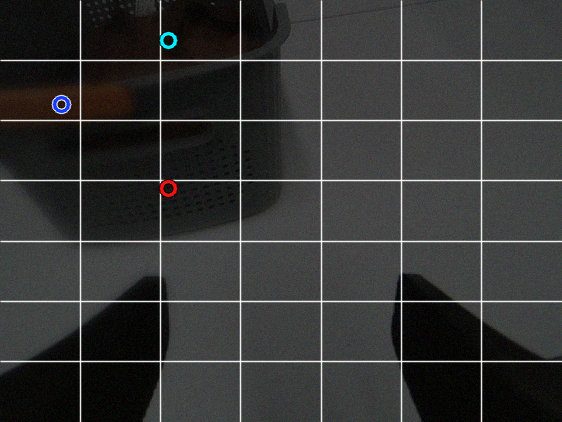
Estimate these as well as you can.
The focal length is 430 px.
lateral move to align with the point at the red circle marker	3.7 inches to the left.
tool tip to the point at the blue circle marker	9.2 inches.
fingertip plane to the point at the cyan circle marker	15.6 inches.
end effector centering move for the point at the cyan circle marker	4.5 inches to the left and 2.3 inches up.
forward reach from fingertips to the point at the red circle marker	10.0 inches.
